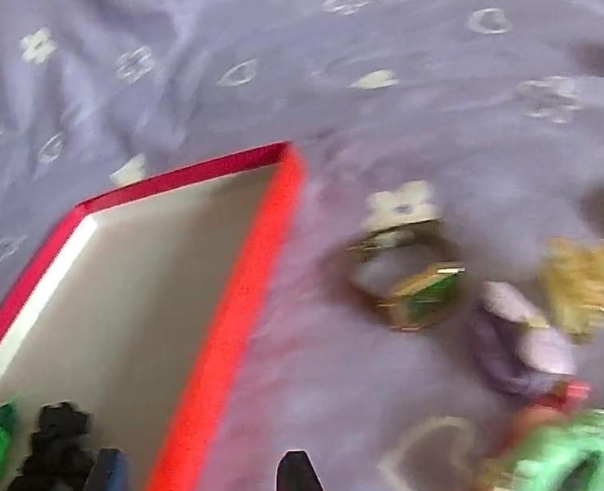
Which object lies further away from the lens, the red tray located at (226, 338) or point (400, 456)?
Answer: the red tray located at (226, 338)
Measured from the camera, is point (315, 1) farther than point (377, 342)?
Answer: yes
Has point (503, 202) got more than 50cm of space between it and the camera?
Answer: no
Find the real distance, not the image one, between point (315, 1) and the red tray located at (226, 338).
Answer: 39.9cm
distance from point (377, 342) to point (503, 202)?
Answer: 11.0cm
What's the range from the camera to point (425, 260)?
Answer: 24.4cm
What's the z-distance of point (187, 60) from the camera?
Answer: 50.0cm
